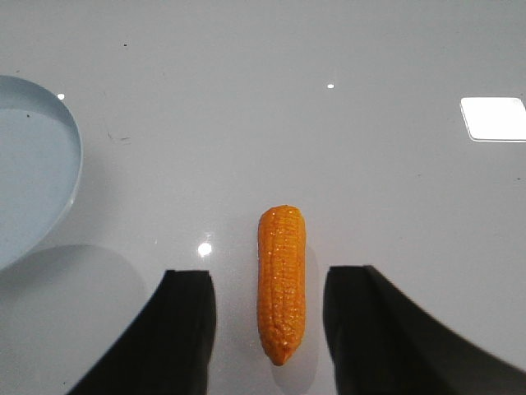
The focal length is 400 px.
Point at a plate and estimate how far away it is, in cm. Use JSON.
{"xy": [41, 143], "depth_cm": 33.5}
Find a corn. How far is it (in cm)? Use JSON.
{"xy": [282, 225], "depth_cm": 35.3}
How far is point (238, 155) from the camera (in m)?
0.474
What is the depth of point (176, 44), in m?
0.636
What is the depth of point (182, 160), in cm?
47.5
